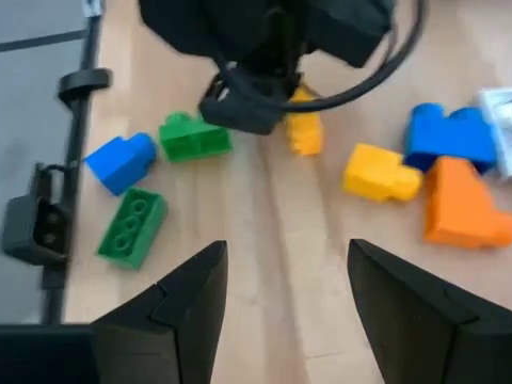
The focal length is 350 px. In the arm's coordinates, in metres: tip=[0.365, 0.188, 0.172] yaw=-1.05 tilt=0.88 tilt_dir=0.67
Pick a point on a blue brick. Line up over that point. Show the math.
Blue brick: pixel (454, 137)
Spot straight below the gripper: (306, 328)
Offset right in the picture ≈ 0.129 m
Offset up in the picture ≈ 0.138 m
Picture right, in the arm's axes = (cos(yaw), sin(yaw)) = (cos(-1.05), sin(-1.05)) = (0.498, -0.867)
Picture up, in the arm's axes = (-sin(yaw), cos(yaw)) = (0.867, 0.498)
Move = offset right · picture right + offset up · picture up = 0.129 · (0.498, -0.867) + 0.138 · (0.867, 0.498) = (0.184, -0.043) m
New position = tip + move = (0.365, 0.188) + (0.184, -0.043) = (0.549, 0.145) m
Distance to move = √(0.184² + (-0.043)²) = 0.189 m
Lined up already (within 0.02 m)? 0.189 ≥ 0.02, so no
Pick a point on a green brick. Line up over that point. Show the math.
Green brick: pixel (139, 217)
Spot straight below the gripper: (306, 328)
Offset right in the picture ≈ -0.130 m
Offset up in the picture ≈ 0.085 m
Picture right, in the arm's axes = (cos(yaw), sin(yaw)) = (cos(-1.05), sin(-1.05)) = (0.498, -0.867)
Picture up, in the arm's axes = (-sin(yaw), cos(yaw)) = (0.867, 0.498)
Move = offset right · picture right + offset up · picture up = -0.130 · (0.498, -0.867) + 0.085 · (0.867, 0.498) = (0.009, 0.155) m
New position = tip + move = (0.365, 0.188) + (0.009, 0.155) = (0.374, 0.343) m
Distance to move = √(0.009² + 0.155²) = 0.155 m
Lined up already (within 0.02 m)? 0.155 ≥ 0.02, so no
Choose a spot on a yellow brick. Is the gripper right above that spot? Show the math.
Yellow brick: pixel (381, 179)
Spot straight below the gripper: (306, 328)
Offset right in the picture ≈ 0.065 m
Offset up in the picture ≈ 0.103 m
Picture right, in the arm's axes = (cos(yaw), sin(yaw)) = (cos(-1.05), sin(-1.05)) = (0.498, -0.867)
Picture up, in the arm's axes = (-sin(yaw), cos(yaw)) = (0.867, 0.498)
Move = offset right · picture right + offset up · picture up = 0.065 · (0.498, -0.867) + 0.103 · (0.867, 0.498) = (0.122, -0.005) m
New position = tip + move = (0.365, 0.188) + (0.122, -0.005) = (0.487, 0.183) m
Distance to move = √(0.122² + (-0.005)²) = 0.122 m
Lined up (within 0.02 m)? 0.122 ≥ 0.02, so no
